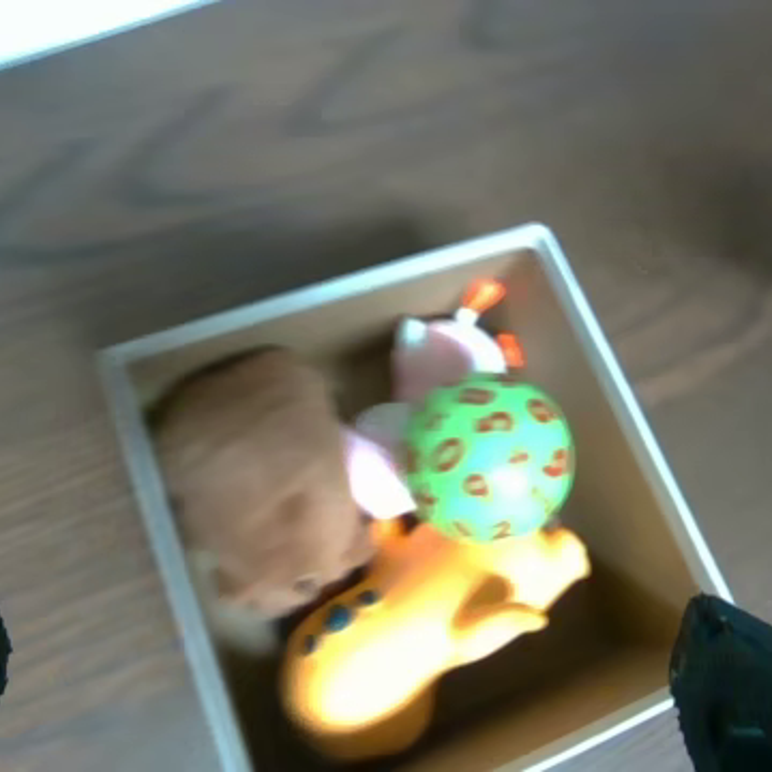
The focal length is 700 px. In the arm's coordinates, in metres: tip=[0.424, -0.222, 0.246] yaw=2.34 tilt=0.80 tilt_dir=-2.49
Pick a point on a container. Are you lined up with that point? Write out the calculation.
Container: at (571, 685)
Where the gripper would land if it went straight down: (257, 630)
Gap right in the image ≈ 0.138 m
Gap up in the image ≈ -0.022 m
Image right, in the arm's axes = (cos(yaw), sin(yaw)) = (cos(2.34), sin(2.34)) = (-0.696, 0.718)
Image up, in the arm's axes = (-sin(yaw), cos(yaw)) = (-0.718, -0.696)
Move = gap right × image right + gap up × image up = 0.138 × (-0.696, 0.718) + (-0.022) × (-0.718, -0.696) = (-0.080, 0.114) m
Goal = tip + move = (0.424, -0.222) + (-0.080, 0.114) = (0.344, -0.108) m
Length of the move = √((-0.080)² + 0.114²) = 0.139 m
Lined up (within 0.02 m)? 0.139 ≥ 0.02, so no
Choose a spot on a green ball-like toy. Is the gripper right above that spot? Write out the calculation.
Green ball-like toy: at (490, 447)
Where the gripper would land if it went straight down: (257, 630)
Gap right in the image ≈ 0.082 m
Gap up in the image ≈ 0.067 m
Image right, in the arm's axes = (cos(yaw), sin(yaw)) = (cos(2.34), sin(2.34)) = (-0.696, 0.718)
Image up, in the arm's axes = (-sin(yaw), cos(yaw)) = (-0.718, -0.696)
Move = gap right × image right + gap up × image up = 0.082 × (-0.696, 0.718) + 0.067 × (-0.718, -0.696) = (-0.105, 0.012) m
Goal = tip + move = (0.424, -0.222) + (-0.105, 0.012) = (0.319, -0.210) m
Length of the move = √((-0.105)² + 0.012²) = 0.106 m
Lined up (within 0.02 m)? 0.106 ≥ 0.02, so no
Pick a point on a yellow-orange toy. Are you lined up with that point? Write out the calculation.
Yellow-orange toy: at (453, 597)
Where the gripper would land if it went straight down: (257, 630)
Gap right in the image ≈ 0.076 m
Gap up in the image ≈ 0.014 m
Image right, in the arm's axes = (cos(yaw), sin(yaw)) = (cos(2.34), sin(2.34)) = (-0.696, 0.718)
Image up, in the arm's axes = (-sin(yaw), cos(yaw)) = (-0.718, -0.696)
Move = gap right × image right + gap up × image up = 0.076 × (-0.696, 0.718) + 0.014 × (-0.718, -0.696) = (-0.063, 0.045) m
Goal = tip + move = (0.424, -0.222) + (-0.063, 0.045) = (0.361, -0.177) m
Length of the move = √((-0.063)² + 0.045²) = 0.077 m
Lined up (within 0.02 m)? 0.077 ≥ 0.02, so no
